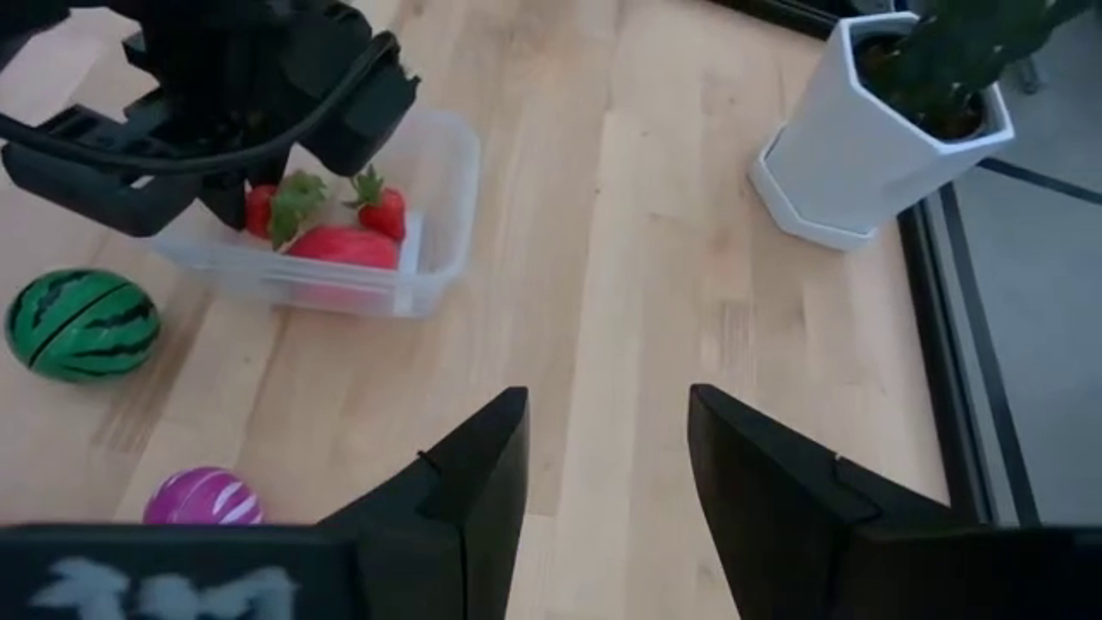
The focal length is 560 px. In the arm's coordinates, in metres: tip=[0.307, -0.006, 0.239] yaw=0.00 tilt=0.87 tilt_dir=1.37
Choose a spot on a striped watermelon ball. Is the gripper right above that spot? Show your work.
Striped watermelon ball: at (81, 324)
Spot straight below the gripper: (474, 539)
Error right in the image ≈ -0.202 m
Error up in the image ≈ 0.085 m
Image right, in the arm's axes = (cos(yaw), sin(yaw)) = (cos(0.00), sin(0.00)) = (1.000, 0.000)
Image up, in the arm's axes = (-sin(yaw), cos(yaw)) = (0.000, 1.000)
Move = error right * image right + error up * image up = -0.202 * (1.000, 0.000) + 0.085 * (0.000, 1.000) = (-0.202, 0.085) m
Target = tip + move = (0.307, -0.006) + (-0.202, 0.085) = (0.105, 0.079) m
Length of the move = sqrt((-0.202)^2 + 0.085^2) = 0.219 m
Lined up (within 0.02 m)? 0.219 >= 0.02, so no
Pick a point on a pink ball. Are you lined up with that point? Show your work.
Pink ball: at (204, 498)
Spot straight below the gripper: (474, 539)
Error right in the image ≈ -0.132 m
Error up in the image ≈ 0.009 m
Image right, in the arm's axes = (cos(yaw), sin(yaw)) = (cos(0.00), sin(0.00)) = (1.000, 0.000)
Image up, in the arm's axes = (-sin(yaw), cos(yaw)) = (0.000, 1.000)
Move = error right * image right + error up * image up = -0.132 * (1.000, 0.000) + 0.009 * (0.000, 1.000) = (-0.132, 0.009) m
Target = tip + move = (0.307, -0.006) + (-0.132, 0.009) = (0.175, 0.003) m
Length of the move = sqrt((-0.132)^2 + 0.009^2) = 0.132 m
Lined up (within 0.02 m)? 0.132 >= 0.02, so no
